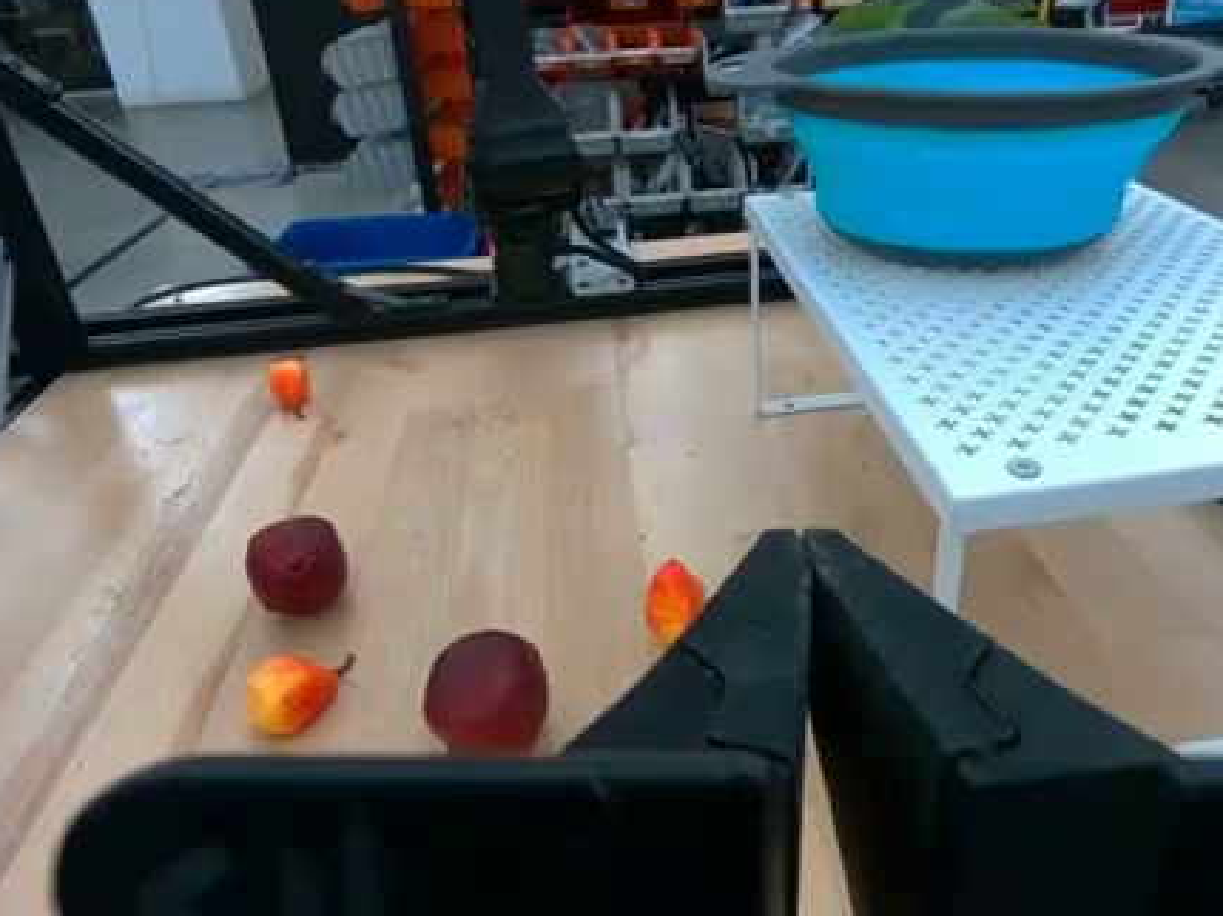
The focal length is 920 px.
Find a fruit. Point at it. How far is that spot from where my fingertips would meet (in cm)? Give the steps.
Where the fingertips would meet: pixel (795, 567), depth ≈ 10.9 cm
Fruit: pixel (484, 687), depth ≈ 33.8 cm
Ahead = object depth − fingertip depth = 33.8 − 10.9 = 22.9 cm
Right of the fingertips ≈ -9.2 cm
Down from the fingertips ≈ 8.3 cm
Total distance = √(ahead² + right² + down²) = √(22.9² + (-9.2)² + 8.3²) = 26.0 cm
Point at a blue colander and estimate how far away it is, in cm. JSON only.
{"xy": [982, 135], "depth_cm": 34.9}
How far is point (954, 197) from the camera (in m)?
0.372
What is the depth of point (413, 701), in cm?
38.4
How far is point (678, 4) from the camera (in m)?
2.197
